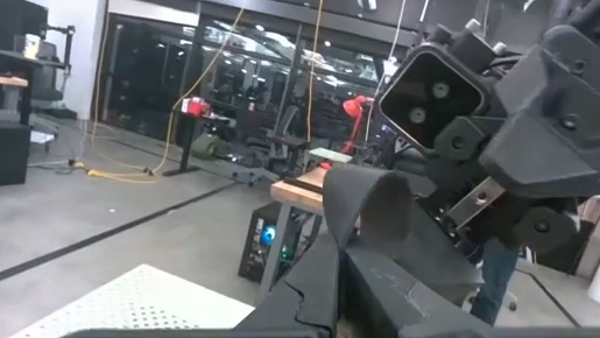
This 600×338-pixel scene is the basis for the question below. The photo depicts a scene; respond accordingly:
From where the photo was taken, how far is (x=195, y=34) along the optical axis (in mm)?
4836

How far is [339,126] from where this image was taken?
13.033ft

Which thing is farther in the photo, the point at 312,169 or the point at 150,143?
the point at 150,143

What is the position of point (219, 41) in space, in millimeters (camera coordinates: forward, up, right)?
(4777, 1594, -1005)

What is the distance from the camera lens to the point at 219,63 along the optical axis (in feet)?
15.664

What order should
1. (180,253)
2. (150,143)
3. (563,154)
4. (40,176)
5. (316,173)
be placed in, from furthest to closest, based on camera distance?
(150,143), (40,176), (180,253), (316,173), (563,154)

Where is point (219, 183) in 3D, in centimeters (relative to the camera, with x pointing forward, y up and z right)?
(446.5, -17.4, -94.5)

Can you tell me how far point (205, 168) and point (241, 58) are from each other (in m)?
1.432

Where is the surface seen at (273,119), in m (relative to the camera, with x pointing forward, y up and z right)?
(4.522, 0.585, -0.318)

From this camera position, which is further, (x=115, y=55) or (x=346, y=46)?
(x=115, y=55)

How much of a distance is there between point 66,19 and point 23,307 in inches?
168.25

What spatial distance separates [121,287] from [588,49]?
0.541 m

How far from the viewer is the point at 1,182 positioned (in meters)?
2.930

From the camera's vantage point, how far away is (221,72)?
4.762 m

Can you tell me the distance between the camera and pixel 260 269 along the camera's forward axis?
243.7 cm

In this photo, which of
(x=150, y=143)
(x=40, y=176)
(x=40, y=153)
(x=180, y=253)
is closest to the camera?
(x=180, y=253)

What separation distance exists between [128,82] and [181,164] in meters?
1.498

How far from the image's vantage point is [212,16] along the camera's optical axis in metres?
4.789

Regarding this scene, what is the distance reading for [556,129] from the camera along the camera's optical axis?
0.143 m

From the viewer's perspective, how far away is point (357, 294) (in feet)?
0.267

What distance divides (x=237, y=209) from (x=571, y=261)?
380.2 cm

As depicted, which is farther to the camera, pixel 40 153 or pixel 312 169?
pixel 40 153

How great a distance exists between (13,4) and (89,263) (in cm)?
265.8
